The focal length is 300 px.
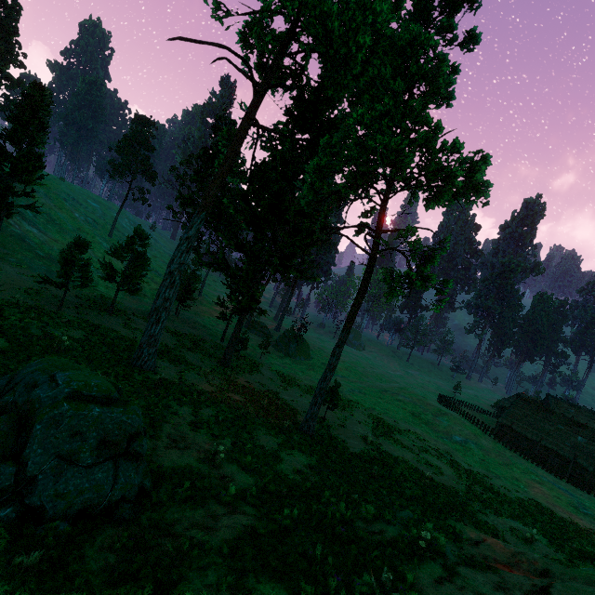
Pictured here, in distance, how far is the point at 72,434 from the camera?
22.4ft

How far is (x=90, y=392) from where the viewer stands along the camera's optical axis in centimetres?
745

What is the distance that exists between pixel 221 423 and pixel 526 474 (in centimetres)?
3752

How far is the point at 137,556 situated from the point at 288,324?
72686mm

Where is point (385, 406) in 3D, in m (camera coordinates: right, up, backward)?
(11.85, -14.73, -40.12)

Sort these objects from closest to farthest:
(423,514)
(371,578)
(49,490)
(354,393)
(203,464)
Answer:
(49,490)
(371,578)
(203,464)
(423,514)
(354,393)

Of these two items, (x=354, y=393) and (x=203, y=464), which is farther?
(x=354, y=393)

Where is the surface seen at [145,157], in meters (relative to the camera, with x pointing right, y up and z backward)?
(-29.27, 26.94, -57.28)

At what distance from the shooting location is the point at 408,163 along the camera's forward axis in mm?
13727

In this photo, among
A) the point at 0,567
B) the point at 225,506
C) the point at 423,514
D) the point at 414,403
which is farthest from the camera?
the point at 414,403

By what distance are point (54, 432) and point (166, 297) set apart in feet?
42.7

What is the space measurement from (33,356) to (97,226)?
59.8 m

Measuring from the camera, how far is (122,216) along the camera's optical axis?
76.6m

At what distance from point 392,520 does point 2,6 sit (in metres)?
74.0

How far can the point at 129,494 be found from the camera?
24.6 ft

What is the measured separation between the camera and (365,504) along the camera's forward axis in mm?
12781

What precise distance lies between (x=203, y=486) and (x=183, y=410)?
6349mm

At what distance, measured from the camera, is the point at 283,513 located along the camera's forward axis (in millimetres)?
8750

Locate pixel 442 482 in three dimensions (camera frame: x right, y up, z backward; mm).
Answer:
(10927, -13930, -22344)

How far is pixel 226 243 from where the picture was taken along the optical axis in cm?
3016

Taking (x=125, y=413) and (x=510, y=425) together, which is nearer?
(x=125, y=413)

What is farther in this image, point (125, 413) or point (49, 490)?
point (125, 413)

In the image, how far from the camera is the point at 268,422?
60.5ft
